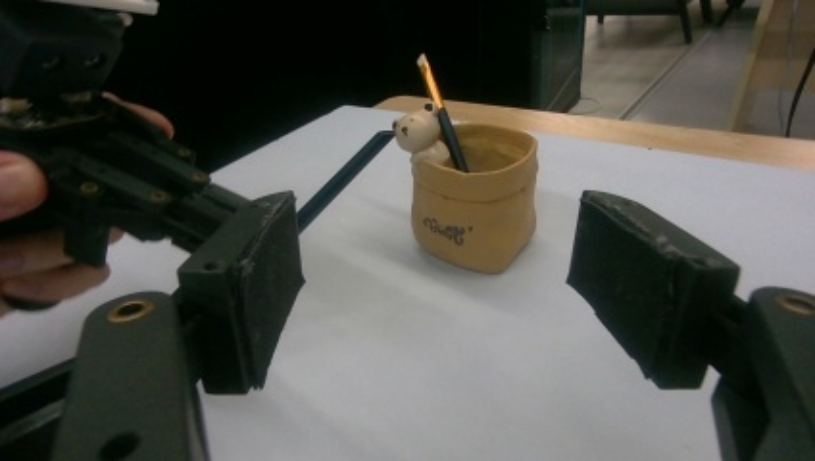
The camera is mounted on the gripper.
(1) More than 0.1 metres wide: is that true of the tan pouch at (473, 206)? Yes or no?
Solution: No.
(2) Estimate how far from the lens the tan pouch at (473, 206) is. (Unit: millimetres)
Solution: 244 millimetres.
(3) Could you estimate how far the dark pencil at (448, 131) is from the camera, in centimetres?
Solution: 27.5 centimetres.
